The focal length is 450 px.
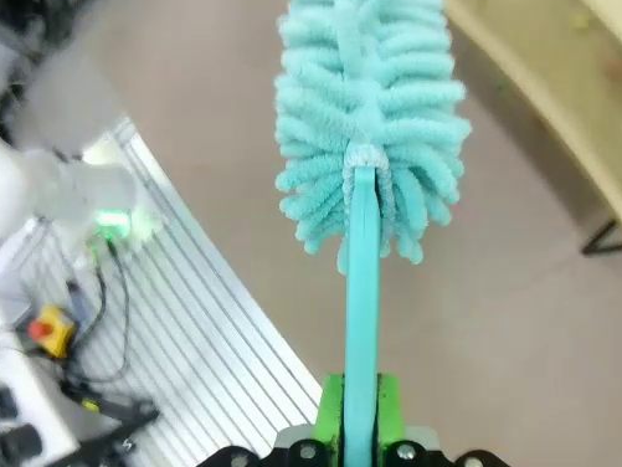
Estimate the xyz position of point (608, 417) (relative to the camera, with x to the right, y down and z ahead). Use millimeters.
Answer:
(423, 255, 496)

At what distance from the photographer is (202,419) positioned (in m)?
0.774

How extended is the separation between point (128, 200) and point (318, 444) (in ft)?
2.603

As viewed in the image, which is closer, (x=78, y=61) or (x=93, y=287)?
(x=93, y=287)

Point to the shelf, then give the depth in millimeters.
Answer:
[579, 98], 389 millimeters

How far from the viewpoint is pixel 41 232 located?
2.893ft

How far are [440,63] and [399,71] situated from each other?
14mm

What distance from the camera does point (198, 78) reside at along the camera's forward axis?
2.183ft

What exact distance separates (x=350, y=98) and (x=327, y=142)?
15 millimetres

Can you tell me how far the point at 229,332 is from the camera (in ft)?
2.542

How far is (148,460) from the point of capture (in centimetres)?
79.4

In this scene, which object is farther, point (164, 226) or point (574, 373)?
point (164, 226)

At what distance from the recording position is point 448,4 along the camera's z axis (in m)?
0.424

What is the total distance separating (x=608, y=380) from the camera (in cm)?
50.2

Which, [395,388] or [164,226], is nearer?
[395,388]

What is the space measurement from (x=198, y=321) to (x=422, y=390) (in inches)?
16.78

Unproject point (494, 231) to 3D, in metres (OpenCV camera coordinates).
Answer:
(0.241, -0.005, 0.556)

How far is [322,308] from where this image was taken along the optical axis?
0.599 m

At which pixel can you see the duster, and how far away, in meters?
[361,109], 0.127 meters
